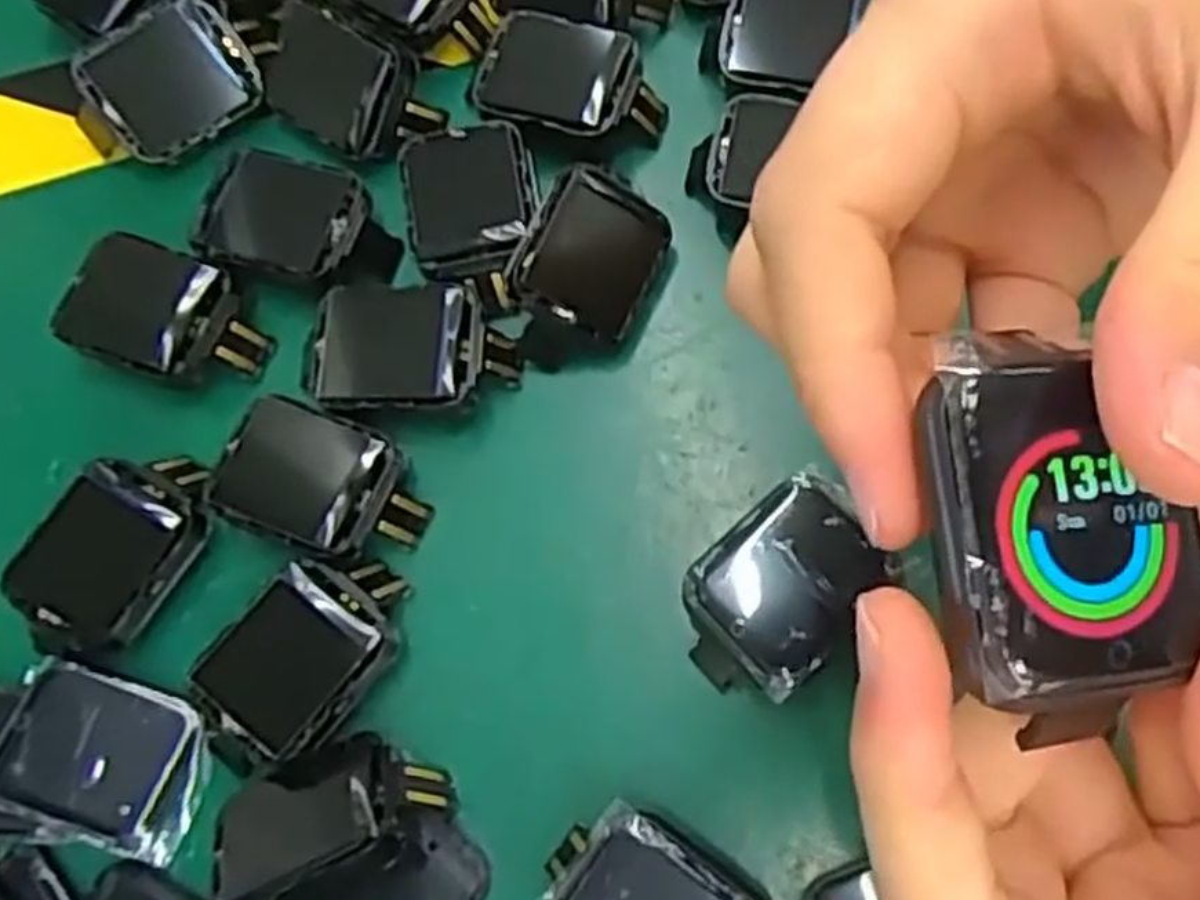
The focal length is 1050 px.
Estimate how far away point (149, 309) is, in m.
0.257
